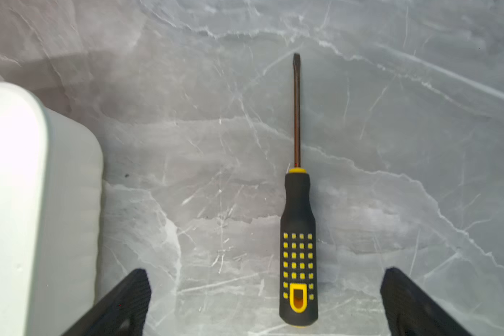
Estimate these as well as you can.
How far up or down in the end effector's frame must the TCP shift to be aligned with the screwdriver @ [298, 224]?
0.036 metres down.
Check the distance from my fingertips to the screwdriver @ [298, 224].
0.077 metres.
